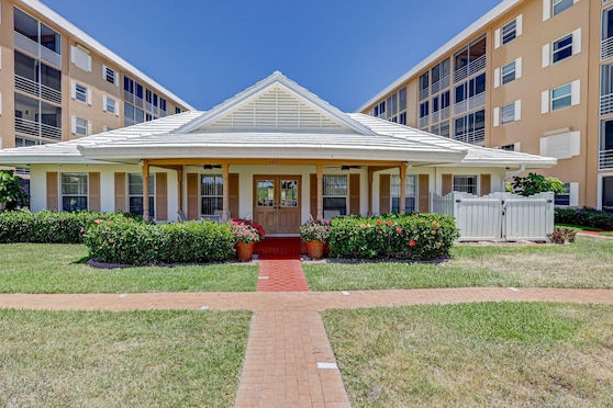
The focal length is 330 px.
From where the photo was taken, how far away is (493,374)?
3.65 meters

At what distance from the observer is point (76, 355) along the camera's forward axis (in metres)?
3.77

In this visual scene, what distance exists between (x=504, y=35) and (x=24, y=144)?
112 feet

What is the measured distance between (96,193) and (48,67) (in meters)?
16.6

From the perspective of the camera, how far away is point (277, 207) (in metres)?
13.0

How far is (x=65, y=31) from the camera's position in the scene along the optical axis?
22.9m

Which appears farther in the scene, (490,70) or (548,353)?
(490,70)

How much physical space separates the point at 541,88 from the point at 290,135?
60.5ft

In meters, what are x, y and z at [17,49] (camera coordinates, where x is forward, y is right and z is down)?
(20.07, -18.62, -9.92)

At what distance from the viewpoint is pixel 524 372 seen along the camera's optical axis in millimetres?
3708

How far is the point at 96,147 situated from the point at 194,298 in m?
6.44

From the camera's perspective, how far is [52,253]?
31.0 ft

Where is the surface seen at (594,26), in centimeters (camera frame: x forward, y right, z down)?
(1824, 1527, -944)

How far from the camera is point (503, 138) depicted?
24033mm

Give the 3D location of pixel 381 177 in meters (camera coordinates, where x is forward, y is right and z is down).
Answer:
(13.77, 3.08, -1.12)

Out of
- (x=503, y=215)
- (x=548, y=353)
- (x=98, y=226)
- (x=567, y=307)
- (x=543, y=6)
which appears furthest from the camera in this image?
(x=543, y=6)

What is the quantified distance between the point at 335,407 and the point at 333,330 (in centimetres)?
163

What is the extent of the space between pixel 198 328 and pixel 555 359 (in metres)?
4.48

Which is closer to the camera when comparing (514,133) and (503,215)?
(503,215)

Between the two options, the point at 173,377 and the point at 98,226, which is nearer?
the point at 173,377

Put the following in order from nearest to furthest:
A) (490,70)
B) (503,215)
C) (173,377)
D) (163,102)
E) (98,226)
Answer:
1. (173,377)
2. (98,226)
3. (503,215)
4. (490,70)
5. (163,102)

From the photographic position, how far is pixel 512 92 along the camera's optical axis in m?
23.2

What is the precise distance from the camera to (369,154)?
9.69m
